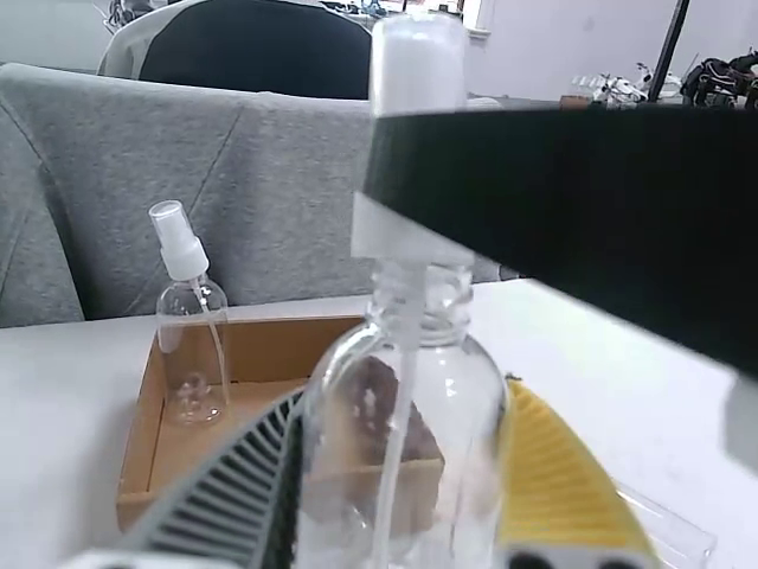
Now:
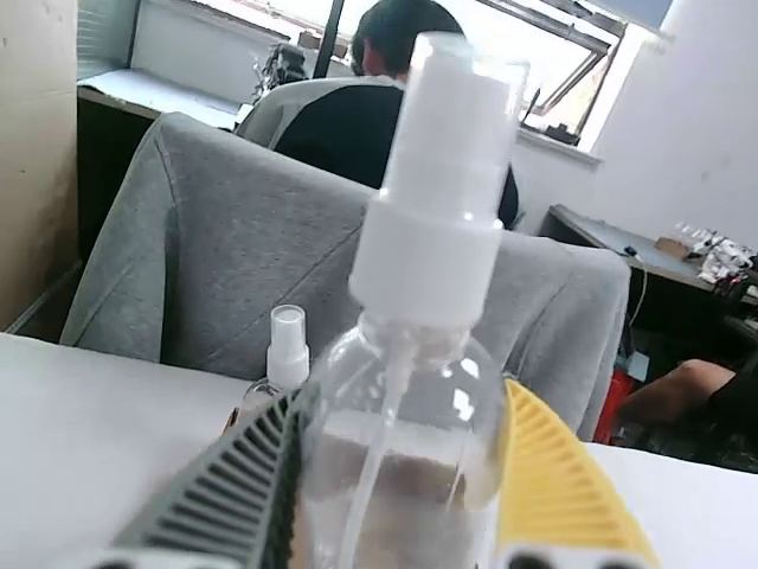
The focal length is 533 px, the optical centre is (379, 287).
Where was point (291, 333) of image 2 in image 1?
[175, 225]
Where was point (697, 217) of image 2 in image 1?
[590, 67]
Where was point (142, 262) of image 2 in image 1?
[29, 226]
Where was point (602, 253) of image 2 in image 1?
[478, 101]
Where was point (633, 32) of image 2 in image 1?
out of view
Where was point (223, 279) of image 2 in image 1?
[117, 221]
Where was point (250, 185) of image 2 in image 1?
[108, 117]
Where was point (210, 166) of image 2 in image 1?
[60, 108]
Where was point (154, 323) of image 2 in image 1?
[65, 284]
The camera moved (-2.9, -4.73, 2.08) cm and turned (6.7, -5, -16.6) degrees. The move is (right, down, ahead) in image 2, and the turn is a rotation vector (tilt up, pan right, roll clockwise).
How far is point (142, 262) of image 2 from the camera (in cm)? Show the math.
In image 1: (29, 226)
Lens distortion: small
With the camera's turn undone = (29, 226) rotated by (-6.7, 5, 16.6) degrees = (117, 205)
Shift in y = 205 − 262 = -57 px
Pixels from centre = 205 − 287 = -82 px
Depth = (focal length × move down − pixels from centre × move ahead) / shift = (533 × (-4.73) − (-82) × 2.08) / (-57) = (-2521.09 − (-170.56)) / (-57) = -2350.53 / (-57) = 41.2 cm
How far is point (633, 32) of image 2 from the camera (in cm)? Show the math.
In image 1: out of view, so can't triangulate
Depth by eye ≈ 168.0 cm
